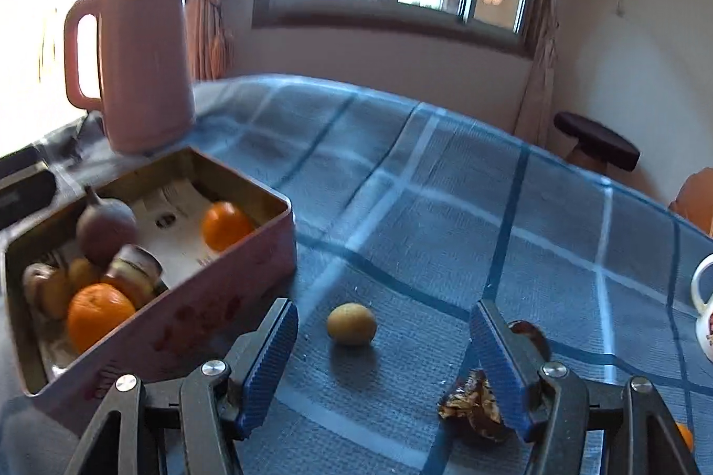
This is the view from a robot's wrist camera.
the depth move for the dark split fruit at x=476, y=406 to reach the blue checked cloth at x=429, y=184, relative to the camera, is farther
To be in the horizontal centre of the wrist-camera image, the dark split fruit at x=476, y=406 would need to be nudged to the left.
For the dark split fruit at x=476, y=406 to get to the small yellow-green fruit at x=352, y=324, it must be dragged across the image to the left.
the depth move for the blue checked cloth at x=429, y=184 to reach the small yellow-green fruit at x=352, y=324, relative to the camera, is closer
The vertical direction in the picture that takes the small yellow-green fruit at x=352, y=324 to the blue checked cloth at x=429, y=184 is up.
